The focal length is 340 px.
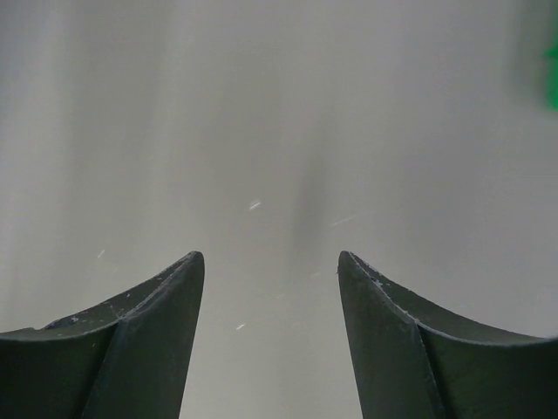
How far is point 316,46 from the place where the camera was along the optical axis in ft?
0.925

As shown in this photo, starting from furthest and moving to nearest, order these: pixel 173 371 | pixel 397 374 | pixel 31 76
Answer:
pixel 31 76, pixel 173 371, pixel 397 374

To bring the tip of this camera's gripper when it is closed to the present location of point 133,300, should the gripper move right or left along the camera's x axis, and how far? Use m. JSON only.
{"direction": "left", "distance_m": 0.034}

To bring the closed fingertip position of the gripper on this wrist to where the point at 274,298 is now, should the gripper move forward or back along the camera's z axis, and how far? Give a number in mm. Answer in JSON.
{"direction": "forward", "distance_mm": 137}

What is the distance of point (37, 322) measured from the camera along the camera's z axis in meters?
0.329

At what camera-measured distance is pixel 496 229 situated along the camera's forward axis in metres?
0.260

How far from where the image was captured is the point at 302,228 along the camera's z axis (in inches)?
11.22

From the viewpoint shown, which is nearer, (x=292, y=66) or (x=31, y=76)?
(x=292, y=66)

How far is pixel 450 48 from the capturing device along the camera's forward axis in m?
0.265

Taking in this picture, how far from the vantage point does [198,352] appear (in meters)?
0.297

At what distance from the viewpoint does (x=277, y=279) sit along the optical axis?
0.938 ft

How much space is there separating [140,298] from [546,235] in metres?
0.290

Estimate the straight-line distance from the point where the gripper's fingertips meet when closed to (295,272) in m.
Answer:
0.140

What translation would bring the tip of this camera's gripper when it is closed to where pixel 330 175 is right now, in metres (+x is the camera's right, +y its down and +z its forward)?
(0.046, -0.051, 0.132)

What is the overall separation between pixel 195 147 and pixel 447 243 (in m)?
0.224

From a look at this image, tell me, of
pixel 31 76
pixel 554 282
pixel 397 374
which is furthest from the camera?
pixel 31 76

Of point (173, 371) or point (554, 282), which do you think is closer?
point (173, 371)

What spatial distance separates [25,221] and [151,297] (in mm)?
321

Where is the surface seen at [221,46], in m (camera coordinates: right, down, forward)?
(-0.050, -0.144, 0.295)

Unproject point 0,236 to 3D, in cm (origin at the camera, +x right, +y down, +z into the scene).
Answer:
(-27.7, 2.4, 33.5)

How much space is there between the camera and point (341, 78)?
10.98 inches

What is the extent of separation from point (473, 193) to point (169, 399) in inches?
10.04

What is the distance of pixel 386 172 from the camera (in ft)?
0.898

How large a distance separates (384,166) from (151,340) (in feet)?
0.763

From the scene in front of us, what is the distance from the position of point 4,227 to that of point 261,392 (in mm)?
295

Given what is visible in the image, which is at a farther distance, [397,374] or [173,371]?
[173,371]

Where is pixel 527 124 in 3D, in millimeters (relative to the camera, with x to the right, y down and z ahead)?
(189, -67, 256)
